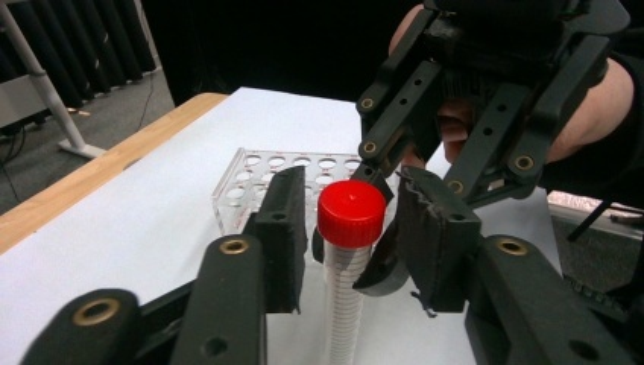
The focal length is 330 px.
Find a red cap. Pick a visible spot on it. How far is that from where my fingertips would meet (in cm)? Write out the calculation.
Where the fingertips would meet: pixel (352, 202), depth ~ 11.2 cm
Red cap: pixel (351, 204), depth ~ 10.3 cm
Forward = object depth - fingertip depth = 10.3 - 11.2 = -0.9 cm
Right of the fingertips ~ -0.1 cm
Down from the fingertips ~ 0.0 cm
Straight-line distance = sqrt(forward**2 + right**2 + down**2) = sqrt((-0.9)**2 + (-0.1)**2 + 0.0**2) = 0.9 cm
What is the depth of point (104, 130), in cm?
179.9
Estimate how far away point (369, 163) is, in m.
0.138
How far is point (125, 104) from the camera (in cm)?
204.7
